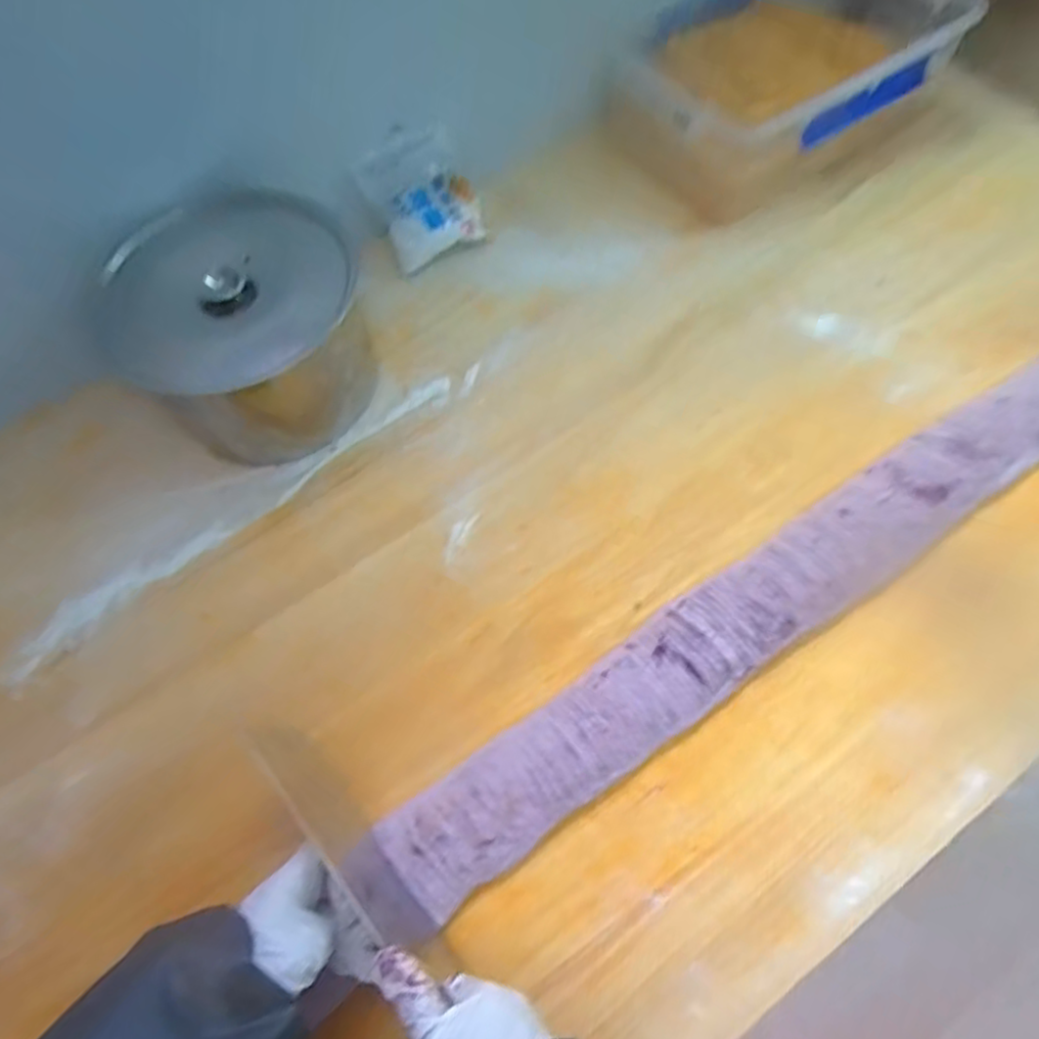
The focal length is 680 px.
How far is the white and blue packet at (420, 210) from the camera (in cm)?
71.5
